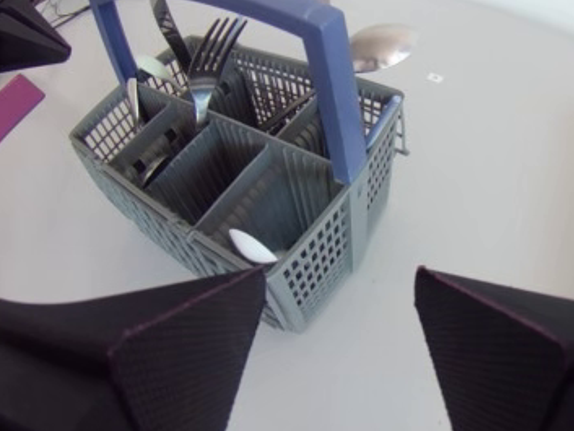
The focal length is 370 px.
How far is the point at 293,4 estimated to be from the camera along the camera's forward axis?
0.129 m

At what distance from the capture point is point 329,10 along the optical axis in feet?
0.417

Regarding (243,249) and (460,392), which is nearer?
(460,392)

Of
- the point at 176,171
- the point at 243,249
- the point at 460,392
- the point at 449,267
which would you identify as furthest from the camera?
the point at 449,267

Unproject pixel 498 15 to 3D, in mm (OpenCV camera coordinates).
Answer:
(343, -331, 475)

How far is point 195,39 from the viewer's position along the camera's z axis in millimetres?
317

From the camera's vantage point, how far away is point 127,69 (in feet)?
0.916

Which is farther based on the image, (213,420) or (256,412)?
(256,412)

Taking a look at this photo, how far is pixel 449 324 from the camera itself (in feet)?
0.269

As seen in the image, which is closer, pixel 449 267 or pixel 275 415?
pixel 275 415

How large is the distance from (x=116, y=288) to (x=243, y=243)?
0.210 meters

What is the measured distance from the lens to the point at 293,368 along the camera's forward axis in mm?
255

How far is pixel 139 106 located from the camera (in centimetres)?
29.8

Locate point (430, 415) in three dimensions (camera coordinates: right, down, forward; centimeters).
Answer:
(9.3, 14.2, 21.7)

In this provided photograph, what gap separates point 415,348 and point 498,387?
0.664 feet

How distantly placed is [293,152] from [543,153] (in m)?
0.281

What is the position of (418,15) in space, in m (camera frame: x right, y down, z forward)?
(0.199, -0.313, 0.491)

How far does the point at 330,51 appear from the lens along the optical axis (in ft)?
0.434

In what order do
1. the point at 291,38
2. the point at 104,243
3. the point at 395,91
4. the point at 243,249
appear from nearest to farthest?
the point at 243,249, the point at 395,91, the point at 104,243, the point at 291,38

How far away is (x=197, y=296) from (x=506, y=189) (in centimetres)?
31.7

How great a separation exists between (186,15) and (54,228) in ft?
1.517

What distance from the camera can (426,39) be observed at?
1.478 feet

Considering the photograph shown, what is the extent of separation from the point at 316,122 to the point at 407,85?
0.203 meters
